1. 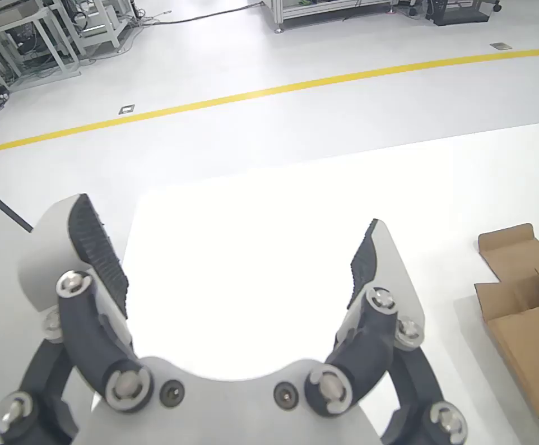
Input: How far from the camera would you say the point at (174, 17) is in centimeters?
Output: The camera sees the point at (174, 17) at a depth of 327 cm.
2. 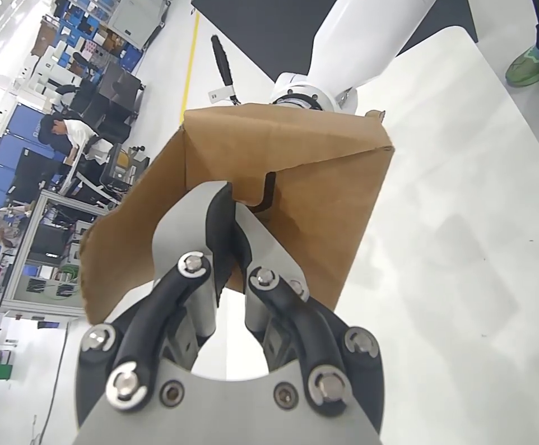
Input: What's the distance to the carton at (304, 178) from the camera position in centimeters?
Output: The carton at (304, 178) lies at roughly 13 cm from the camera.
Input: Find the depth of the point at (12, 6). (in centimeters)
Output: The camera is separated from the point at (12, 6) by 454 cm.
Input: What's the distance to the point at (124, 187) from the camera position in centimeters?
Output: The picture puts the point at (124, 187) at a depth of 280 cm.
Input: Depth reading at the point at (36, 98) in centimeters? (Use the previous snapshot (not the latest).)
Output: The estimated depth of the point at (36, 98) from the camera is 232 cm.
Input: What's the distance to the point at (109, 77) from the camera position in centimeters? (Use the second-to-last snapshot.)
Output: The point at (109, 77) lies at roughly 237 cm from the camera.
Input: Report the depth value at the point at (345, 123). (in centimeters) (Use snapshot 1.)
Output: The depth at the point at (345, 123) is 159 cm.
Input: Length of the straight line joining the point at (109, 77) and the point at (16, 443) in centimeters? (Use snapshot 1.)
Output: Measured in 3D, the distance from the point at (109, 77) to the point at (16, 443) is 316 cm.
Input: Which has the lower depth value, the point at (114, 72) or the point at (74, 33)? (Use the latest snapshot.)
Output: When the point at (114, 72) and the point at (74, 33) are compared by distance to the camera, the closer is the point at (114, 72).
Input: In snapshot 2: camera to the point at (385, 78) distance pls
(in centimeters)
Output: The picture puts the point at (385, 78) at a depth of 54 cm.
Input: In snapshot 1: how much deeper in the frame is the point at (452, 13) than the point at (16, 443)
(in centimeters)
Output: Along the optical axis, the point at (452, 13) lies beyond the point at (16, 443) by 220 cm.
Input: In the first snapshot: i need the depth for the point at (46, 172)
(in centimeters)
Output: The camera's distance to the point at (46, 172) comes out to 160 cm.
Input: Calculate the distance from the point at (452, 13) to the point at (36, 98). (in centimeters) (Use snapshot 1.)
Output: The distance separating the point at (452, 13) and the point at (36, 98) is roughly 399 cm.
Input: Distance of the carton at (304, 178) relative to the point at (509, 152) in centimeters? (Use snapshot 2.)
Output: In the real scene, the point at (509, 152) and the carton at (304, 178) are separated by 41 cm, point to point.
